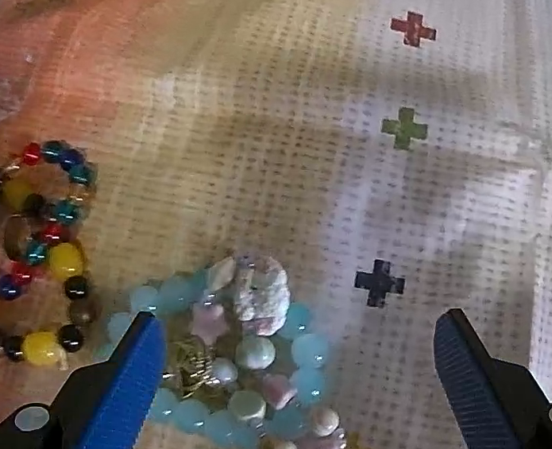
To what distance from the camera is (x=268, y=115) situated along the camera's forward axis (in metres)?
0.181

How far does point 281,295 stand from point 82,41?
153 millimetres

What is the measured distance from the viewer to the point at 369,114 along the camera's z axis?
0.176 metres

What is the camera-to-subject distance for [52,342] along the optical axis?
6.05 inches

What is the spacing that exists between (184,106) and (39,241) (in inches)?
3.02

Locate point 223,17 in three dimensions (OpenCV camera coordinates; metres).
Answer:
(-0.024, -0.091, 0.202)

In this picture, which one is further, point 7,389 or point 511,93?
point 511,93

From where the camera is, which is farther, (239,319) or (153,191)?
(153,191)

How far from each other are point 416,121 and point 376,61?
0.032 metres

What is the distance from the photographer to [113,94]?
0.192 m

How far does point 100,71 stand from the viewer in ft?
0.646

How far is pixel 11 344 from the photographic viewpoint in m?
0.153

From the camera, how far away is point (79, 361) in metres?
0.155

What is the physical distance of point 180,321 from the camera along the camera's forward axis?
0.515 ft

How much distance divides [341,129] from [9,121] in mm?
146

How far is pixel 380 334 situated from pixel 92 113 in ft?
0.467

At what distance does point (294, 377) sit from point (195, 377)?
0.102ft

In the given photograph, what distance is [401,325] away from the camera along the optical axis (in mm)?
150

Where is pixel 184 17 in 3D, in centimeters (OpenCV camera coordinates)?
(-4.2, -9.3, 20.5)

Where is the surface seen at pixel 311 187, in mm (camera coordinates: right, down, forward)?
(12, -13, 169)

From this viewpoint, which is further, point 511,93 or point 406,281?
point 511,93
